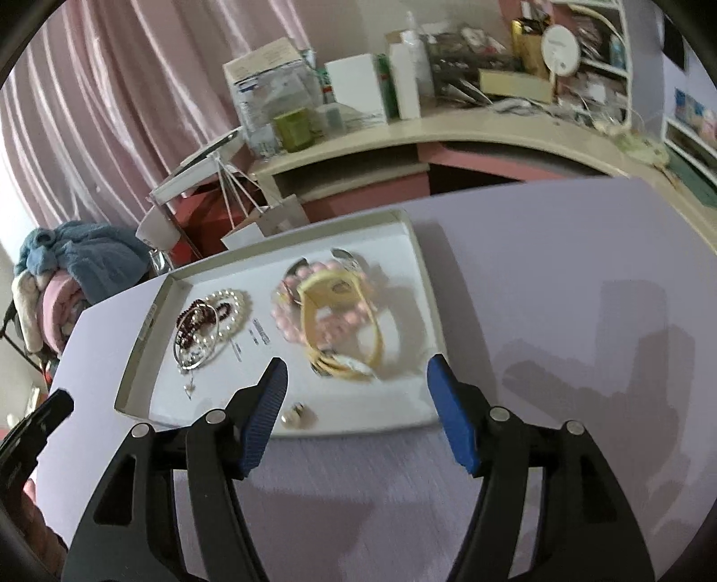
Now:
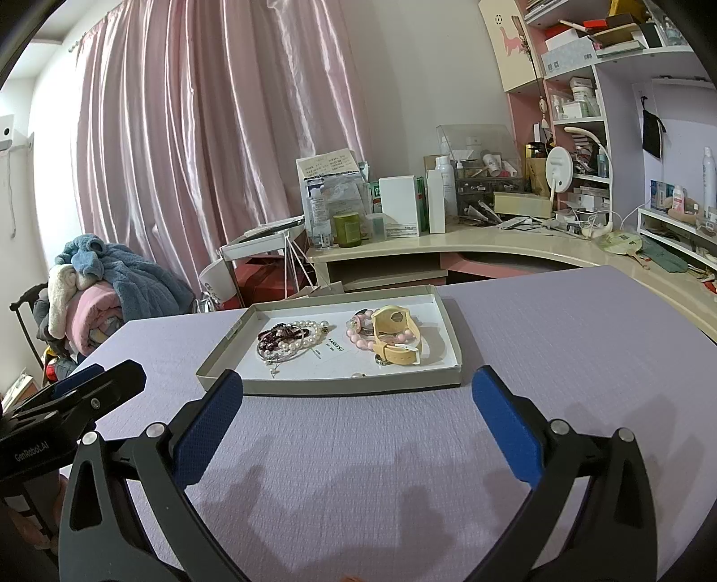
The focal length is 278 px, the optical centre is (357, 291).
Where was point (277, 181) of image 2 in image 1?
[210, 93]
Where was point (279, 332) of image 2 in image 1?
[195, 315]
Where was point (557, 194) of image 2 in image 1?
[558, 76]
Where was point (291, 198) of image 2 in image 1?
[229, 107]
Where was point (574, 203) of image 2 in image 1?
[580, 90]
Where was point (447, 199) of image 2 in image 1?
[419, 78]
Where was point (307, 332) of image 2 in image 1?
[227, 311]
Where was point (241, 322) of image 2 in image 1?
[155, 307]
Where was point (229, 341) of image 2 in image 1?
[144, 342]
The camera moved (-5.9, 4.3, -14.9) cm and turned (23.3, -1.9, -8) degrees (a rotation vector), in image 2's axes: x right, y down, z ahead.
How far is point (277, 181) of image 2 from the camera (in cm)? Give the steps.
Same point in image 1: (210, 93)
Lens distortion: too large to triangulate
Depth by eye ≈ 99.5 cm
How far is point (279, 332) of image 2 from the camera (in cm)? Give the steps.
Same point in image 1: (195, 315)
Lens distortion: too large to triangulate
Depth by eye ≈ 38.5 cm
